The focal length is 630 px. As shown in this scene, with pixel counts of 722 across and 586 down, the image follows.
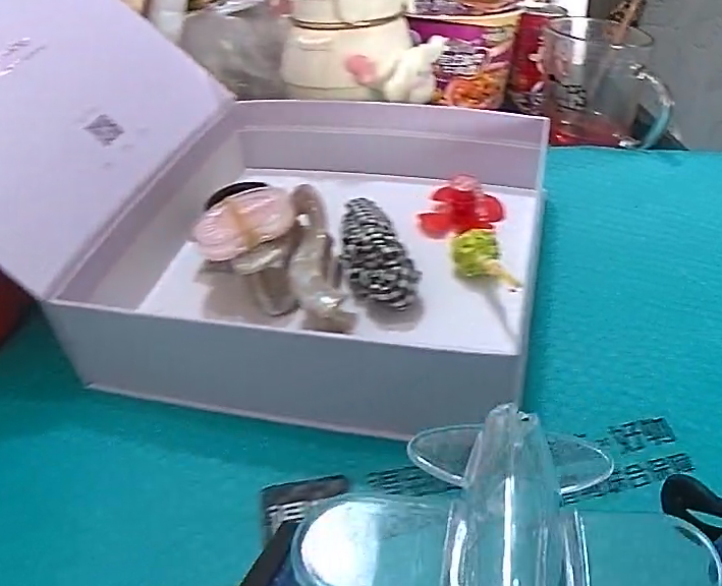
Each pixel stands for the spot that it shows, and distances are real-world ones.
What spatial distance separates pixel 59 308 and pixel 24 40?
18.8 centimetres

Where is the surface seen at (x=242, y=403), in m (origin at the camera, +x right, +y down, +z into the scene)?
(-0.055, 0.048, 0.278)

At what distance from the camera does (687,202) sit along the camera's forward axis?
387mm

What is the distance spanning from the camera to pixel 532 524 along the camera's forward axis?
0.322 ft

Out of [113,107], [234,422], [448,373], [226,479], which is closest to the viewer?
[448,373]

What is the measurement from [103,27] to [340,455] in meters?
0.325

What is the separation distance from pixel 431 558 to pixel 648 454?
184mm

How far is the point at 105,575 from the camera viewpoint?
223mm

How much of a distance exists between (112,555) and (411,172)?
30.5 cm

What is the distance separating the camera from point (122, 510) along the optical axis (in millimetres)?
248

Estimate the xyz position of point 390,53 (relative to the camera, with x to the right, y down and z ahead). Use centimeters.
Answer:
(1.4, -16.7, 41.4)

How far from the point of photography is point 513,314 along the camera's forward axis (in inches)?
12.34

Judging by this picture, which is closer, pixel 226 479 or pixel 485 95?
pixel 226 479

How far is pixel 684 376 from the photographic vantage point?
0.275 metres

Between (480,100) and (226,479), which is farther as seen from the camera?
(480,100)

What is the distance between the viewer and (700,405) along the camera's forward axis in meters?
0.260

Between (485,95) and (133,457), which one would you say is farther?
(485,95)

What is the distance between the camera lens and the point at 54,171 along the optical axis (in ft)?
1.008

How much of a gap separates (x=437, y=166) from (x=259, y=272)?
165mm

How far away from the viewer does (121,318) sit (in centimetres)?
26.5

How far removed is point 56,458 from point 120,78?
9.09 inches

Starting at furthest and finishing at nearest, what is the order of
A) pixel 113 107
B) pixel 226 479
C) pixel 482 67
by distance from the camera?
pixel 482 67
pixel 113 107
pixel 226 479

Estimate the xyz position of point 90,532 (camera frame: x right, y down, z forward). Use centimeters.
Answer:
(-12.3, 9.7, 24.0)
